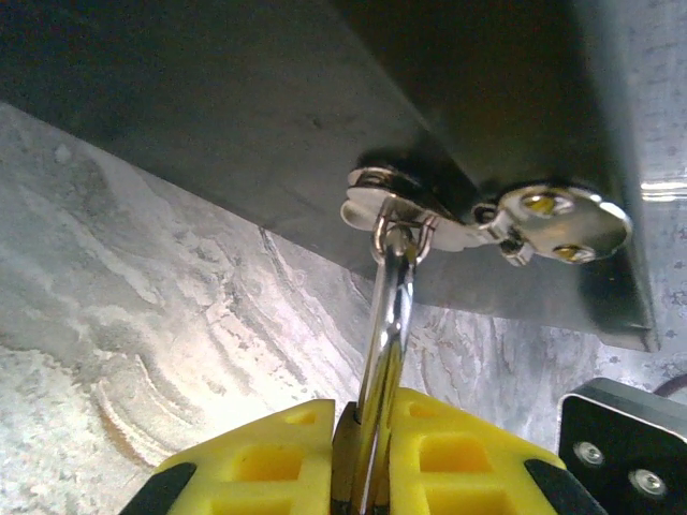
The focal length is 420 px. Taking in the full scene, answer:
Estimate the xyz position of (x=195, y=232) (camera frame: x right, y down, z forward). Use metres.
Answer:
(-0.036, -0.006, 0.098)

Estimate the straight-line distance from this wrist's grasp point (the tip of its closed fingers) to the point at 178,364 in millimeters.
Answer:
43

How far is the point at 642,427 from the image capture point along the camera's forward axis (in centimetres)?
13.2

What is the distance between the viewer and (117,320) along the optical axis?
86mm

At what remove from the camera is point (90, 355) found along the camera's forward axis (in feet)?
0.272

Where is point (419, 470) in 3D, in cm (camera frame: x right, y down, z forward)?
(1.0, 3.1, 6.1)

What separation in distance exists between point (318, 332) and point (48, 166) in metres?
0.084

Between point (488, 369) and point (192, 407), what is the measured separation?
0.200 metres

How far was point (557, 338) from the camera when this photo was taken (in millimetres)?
390

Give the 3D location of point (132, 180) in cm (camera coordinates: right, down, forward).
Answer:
(-4.4, -1.6, 8.6)

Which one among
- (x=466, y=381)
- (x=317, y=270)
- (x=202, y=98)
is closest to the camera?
(x=202, y=98)

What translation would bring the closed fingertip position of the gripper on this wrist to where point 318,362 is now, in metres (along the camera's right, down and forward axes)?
(-0.011, -0.002, 0.042)

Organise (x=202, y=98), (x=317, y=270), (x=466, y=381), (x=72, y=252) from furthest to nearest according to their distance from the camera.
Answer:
(x=466, y=381), (x=317, y=270), (x=72, y=252), (x=202, y=98)

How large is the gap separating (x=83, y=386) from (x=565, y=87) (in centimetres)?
9.5

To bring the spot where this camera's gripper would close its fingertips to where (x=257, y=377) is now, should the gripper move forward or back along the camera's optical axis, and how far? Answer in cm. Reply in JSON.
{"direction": "forward", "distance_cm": 2.4}

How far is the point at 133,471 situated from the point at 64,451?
0.016 m

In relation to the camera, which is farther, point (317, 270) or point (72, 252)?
point (317, 270)

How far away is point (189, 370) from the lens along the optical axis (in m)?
0.100

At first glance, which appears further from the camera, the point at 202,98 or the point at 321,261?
the point at 321,261

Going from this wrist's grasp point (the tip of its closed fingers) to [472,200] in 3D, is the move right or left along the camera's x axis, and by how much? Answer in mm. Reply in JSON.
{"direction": "right", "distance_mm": 19}

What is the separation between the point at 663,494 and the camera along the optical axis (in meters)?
0.131

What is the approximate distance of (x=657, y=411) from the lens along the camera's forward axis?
0.136 meters

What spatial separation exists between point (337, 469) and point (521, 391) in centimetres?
28.5

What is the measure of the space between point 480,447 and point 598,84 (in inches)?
2.14

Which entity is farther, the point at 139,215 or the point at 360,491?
the point at 139,215

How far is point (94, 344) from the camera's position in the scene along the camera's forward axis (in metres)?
0.083

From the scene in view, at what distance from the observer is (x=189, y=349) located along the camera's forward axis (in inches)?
3.93
